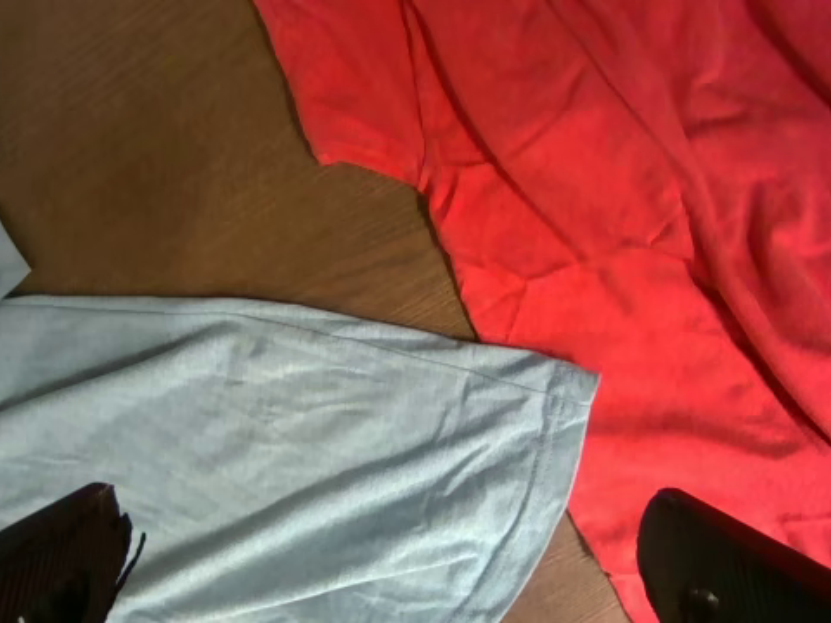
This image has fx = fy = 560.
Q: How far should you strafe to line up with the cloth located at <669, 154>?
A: Roughly 5.7 in right for the cloth located at <669, 154>.
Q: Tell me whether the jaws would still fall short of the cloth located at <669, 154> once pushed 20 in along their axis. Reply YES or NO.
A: NO.
